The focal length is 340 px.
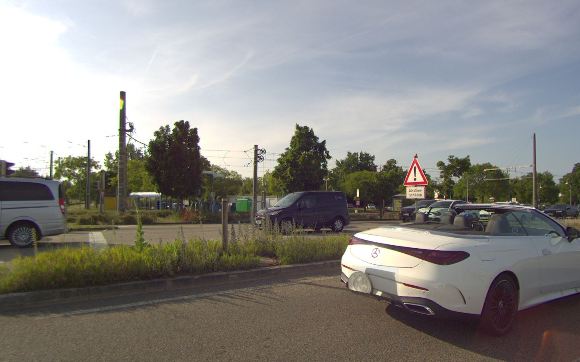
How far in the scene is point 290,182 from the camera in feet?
89.3

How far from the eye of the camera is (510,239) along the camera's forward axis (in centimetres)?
400

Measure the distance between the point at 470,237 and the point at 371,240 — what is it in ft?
3.67

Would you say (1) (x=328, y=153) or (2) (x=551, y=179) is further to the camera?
(2) (x=551, y=179)

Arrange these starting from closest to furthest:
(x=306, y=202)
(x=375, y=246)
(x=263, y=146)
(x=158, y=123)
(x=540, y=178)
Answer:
(x=375, y=246) → (x=306, y=202) → (x=158, y=123) → (x=263, y=146) → (x=540, y=178)

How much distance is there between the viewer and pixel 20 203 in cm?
905

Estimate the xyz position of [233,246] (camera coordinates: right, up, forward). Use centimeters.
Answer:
(-108, -119, 632)

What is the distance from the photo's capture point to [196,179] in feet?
95.4

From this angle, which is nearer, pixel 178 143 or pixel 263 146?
pixel 178 143

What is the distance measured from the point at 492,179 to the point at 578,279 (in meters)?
71.2

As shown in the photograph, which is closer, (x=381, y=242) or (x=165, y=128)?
(x=381, y=242)

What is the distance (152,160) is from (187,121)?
4944mm

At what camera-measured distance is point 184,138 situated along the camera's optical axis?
29829 mm

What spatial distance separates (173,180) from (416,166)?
22468mm

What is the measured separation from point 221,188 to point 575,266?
205ft

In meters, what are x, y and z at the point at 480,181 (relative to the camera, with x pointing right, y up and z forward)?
(38.15, -0.06, 67.78)

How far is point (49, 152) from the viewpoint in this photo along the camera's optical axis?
51756 millimetres

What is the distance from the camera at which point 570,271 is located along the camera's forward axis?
4.58m

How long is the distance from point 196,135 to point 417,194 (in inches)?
955

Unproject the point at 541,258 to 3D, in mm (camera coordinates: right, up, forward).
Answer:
(3138, -936, 4220)

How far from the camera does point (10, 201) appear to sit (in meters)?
8.95

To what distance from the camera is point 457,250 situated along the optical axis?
3400 mm

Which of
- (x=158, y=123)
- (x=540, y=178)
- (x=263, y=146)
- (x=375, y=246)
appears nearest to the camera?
(x=375, y=246)
